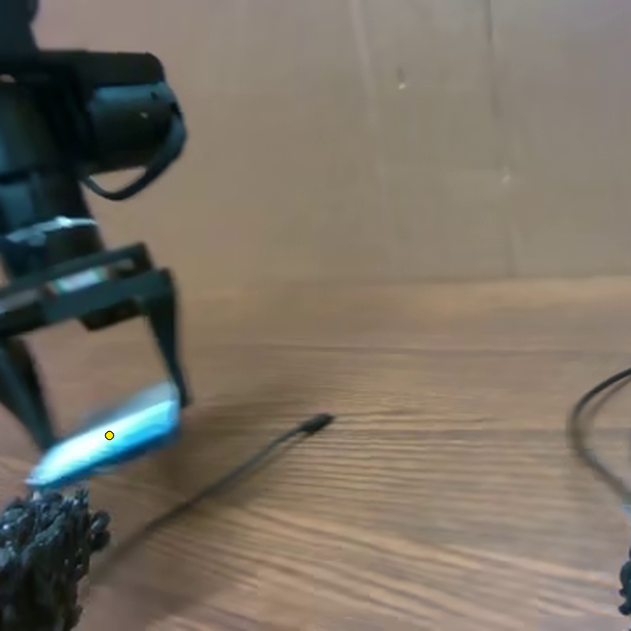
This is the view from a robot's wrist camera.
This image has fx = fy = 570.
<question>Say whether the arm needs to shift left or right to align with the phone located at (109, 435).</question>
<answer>left</answer>
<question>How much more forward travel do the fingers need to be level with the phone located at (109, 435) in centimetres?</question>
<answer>roughly 16.9 cm</answer>
